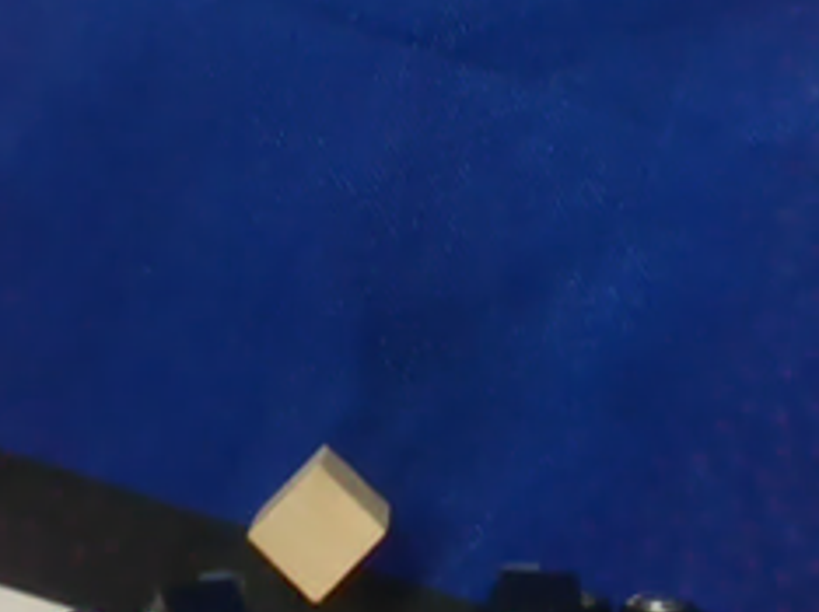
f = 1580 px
Operator: To grasp the tiny tan wooden cube, what opening width is needed?
a) 4.0 cm
b) 2.2 cm
Robot: b
Operator: Find the distance between the tiny tan wooden cube and the camera.
a) 14.6 cm
b) 30.1 cm
Robot: b
